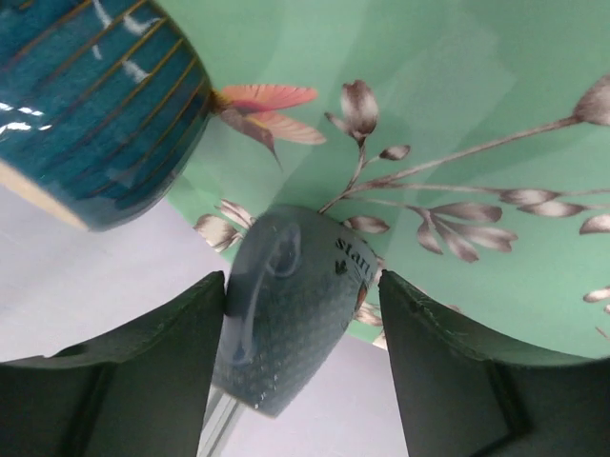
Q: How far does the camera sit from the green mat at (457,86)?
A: 3.4 in
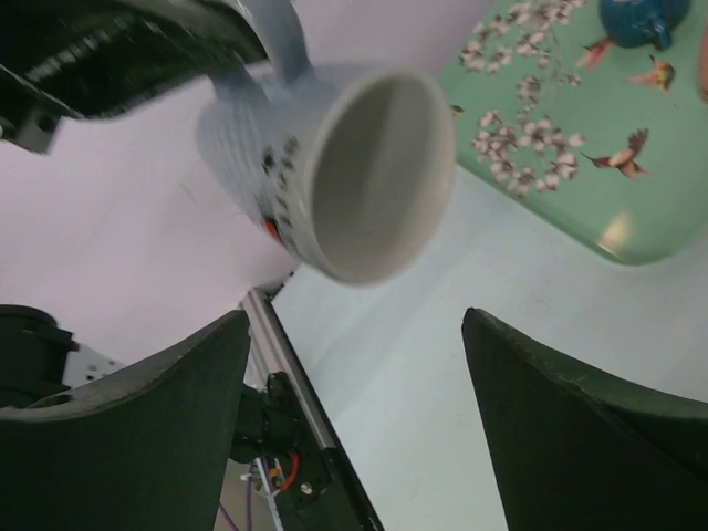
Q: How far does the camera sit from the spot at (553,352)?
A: 3.9 in
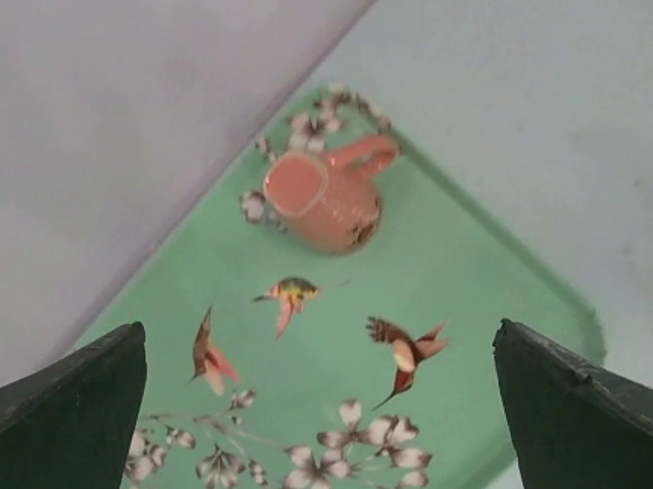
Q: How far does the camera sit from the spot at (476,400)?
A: 15.9 in
